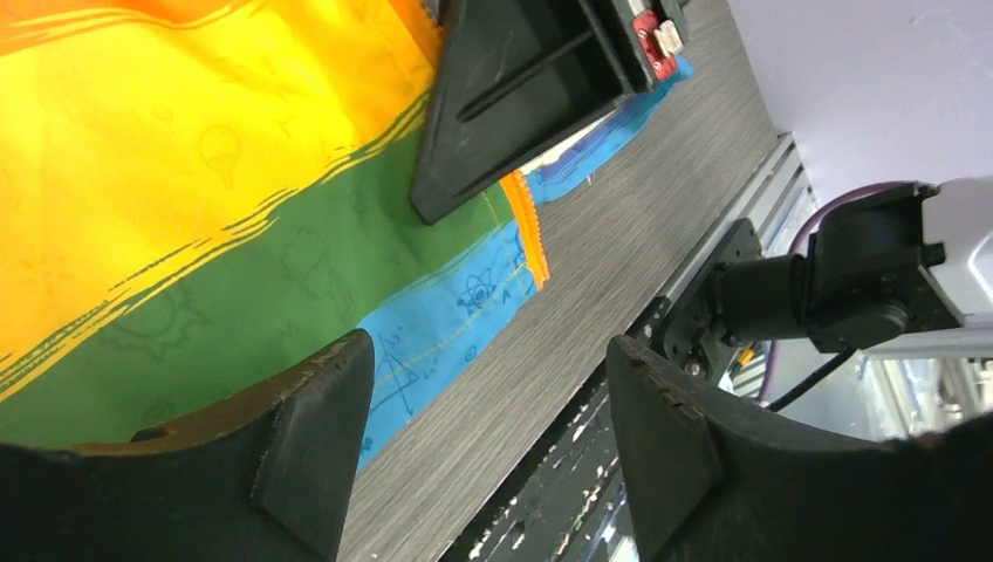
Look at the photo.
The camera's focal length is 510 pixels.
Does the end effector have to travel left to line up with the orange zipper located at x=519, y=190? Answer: No.
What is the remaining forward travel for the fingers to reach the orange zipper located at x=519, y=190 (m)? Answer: Something like 0.067 m.
